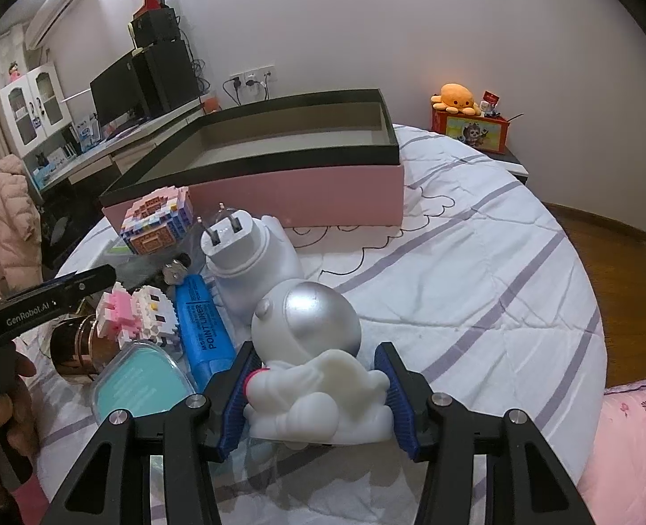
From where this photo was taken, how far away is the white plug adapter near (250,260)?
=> 13.1 cm
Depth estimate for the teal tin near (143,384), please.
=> 9.5 cm
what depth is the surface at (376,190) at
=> 17.4 cm
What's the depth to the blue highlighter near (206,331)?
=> 13.0 cm
